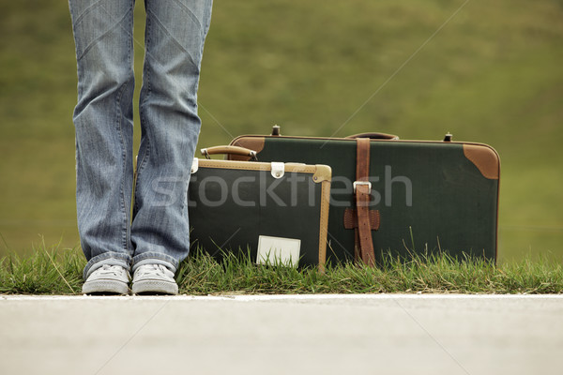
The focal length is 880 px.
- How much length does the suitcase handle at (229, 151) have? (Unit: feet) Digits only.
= 0.5
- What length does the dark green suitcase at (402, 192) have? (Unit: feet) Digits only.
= 2.4
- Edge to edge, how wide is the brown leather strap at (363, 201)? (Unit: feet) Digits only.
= 0.1
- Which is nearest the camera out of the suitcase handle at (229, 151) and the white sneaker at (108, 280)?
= white sneaker
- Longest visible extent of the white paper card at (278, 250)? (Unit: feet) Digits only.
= 0.3
